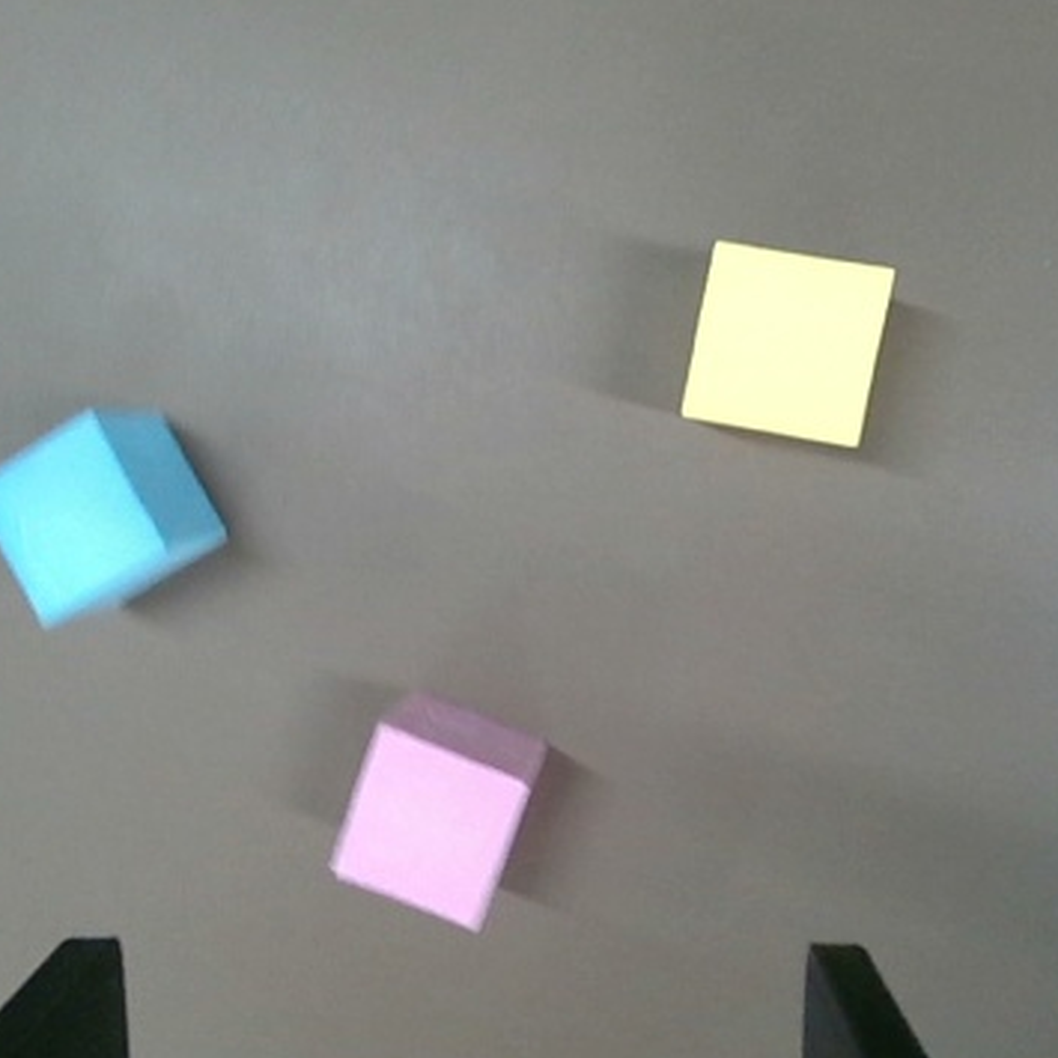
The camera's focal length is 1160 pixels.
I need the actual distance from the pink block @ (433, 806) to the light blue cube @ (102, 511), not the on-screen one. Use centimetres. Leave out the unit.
16.7
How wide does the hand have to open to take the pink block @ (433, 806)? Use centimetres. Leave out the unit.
6.4
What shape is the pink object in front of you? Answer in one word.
Cube
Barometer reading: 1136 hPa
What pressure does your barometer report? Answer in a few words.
1136 hPa
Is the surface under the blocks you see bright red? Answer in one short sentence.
No, the surface under the blocks is grey.
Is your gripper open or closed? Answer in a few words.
It is open.
